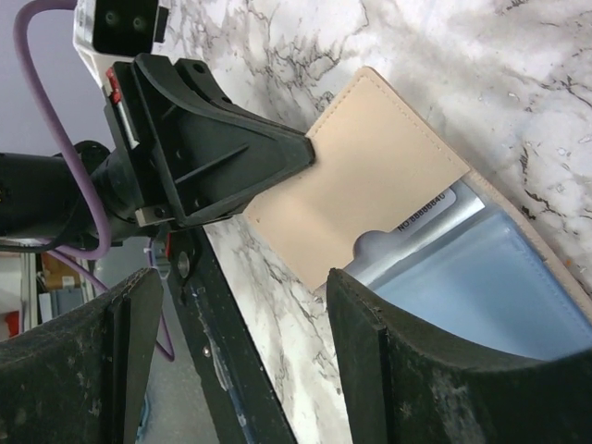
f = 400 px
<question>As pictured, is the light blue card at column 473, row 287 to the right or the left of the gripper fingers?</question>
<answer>right</answer>
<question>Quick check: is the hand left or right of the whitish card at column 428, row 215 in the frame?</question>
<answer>left</answer>
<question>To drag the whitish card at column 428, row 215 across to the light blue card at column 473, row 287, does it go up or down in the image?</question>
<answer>down</answer>
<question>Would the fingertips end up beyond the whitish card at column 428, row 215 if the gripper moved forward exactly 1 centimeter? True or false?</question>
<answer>false</answer>
